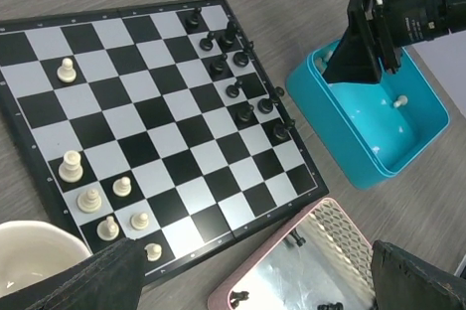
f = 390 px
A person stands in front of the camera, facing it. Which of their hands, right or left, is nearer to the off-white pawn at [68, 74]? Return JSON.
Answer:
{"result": "right"}
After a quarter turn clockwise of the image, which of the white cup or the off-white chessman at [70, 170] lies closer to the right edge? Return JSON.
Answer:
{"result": "the off-white chessman"}
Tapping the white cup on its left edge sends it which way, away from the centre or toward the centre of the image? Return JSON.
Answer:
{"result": "toward the centre"}
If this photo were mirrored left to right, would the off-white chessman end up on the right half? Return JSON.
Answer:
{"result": "yes"}
